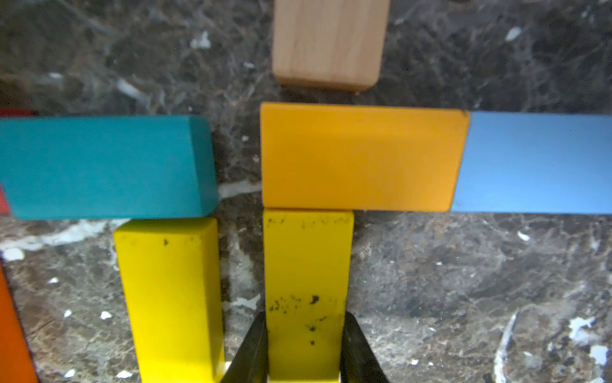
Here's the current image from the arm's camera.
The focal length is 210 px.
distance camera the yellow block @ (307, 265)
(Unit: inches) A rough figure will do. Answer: about 3 inches
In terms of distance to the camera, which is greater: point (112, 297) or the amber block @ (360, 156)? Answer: point (112, 297)
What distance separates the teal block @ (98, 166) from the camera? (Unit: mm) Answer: about 63 millimetres
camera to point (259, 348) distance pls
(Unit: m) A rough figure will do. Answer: about 0.07 metres
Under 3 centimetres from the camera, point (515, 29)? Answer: no
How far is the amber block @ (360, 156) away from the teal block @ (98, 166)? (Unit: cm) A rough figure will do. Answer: about 8 centimetres
